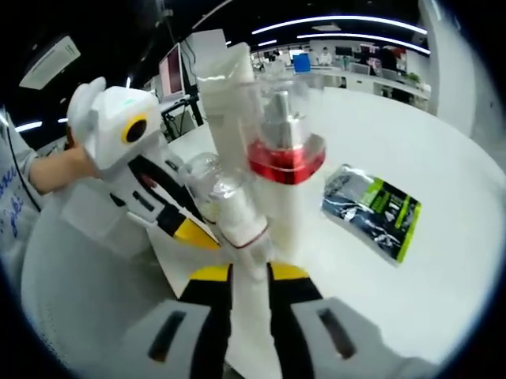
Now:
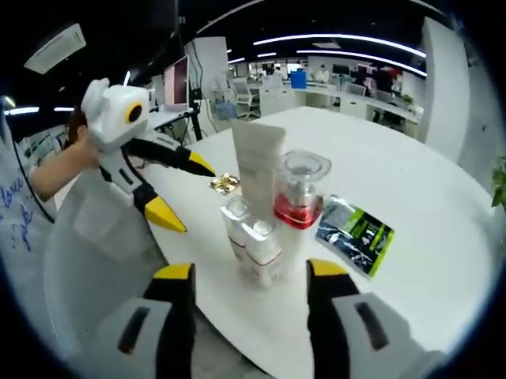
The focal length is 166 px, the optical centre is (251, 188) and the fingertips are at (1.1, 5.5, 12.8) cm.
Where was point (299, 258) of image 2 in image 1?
[300, 236]
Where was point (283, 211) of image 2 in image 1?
[260, 159]
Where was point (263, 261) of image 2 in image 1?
[240, 241]
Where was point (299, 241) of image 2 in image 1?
[292, 207]
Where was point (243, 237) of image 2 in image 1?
[209, 208]
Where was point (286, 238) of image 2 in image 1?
[271, 204]
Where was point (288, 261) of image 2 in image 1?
[285, 241]
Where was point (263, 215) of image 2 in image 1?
[231, 170]
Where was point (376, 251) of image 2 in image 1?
[403, 229]
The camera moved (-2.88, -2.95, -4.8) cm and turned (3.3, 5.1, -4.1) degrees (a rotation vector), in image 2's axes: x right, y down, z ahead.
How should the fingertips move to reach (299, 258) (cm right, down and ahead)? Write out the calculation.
Match in image 1: (300, 236)
Lens distortion: too large to triangulate
Estimated depth ≈ 15.7 cm
Right of the camera ≈ 4.9 cm
Down from the camera ≈ 7.4 cm
Offset = (right, down, depth) - fingertips = (4.9, 7.4, 15.7) - (1.1, 5.5, 12.8) = (3.8, 1.9, 2.9) cm
Would closing now pinch that exact spot? no
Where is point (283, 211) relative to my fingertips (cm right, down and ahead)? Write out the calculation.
Match in image 1: (260, 159)
Lens distortion: small
Corrected for the turn = (260, 159) rotated by (-3.3, -5.1, 4.1) degrees = (247, 169)
Parallax in y = 169 - 211 = -42 px
Pixels from centre = 169 - 188 = -19 px
Depth = (focal length · move down - pixels from centre · move ahead) / parallax = (166 · (-2.95) - (-19) · (-4.8)) / (-42) = (-489.7 - 91.2) / (-42) = -580.9 / (-42) = 13.8 cm
Right of the camera = (x - centre x) · depth / focal length = (283 - 251) · 13.8 / 166 = 2.7 cm
Down from the camera = (y - centre y) · depth / focal length = (211 - 188) · 13.8 / 166 = 1.9 cm
Offset = (right, down, depth) - fingertips = (2.7, 1.9, 13.8) - (1.1, 5.5, 12.8) = (1.6, -3.6, 1.0) cm
Would closing now pinch that exact spot? no
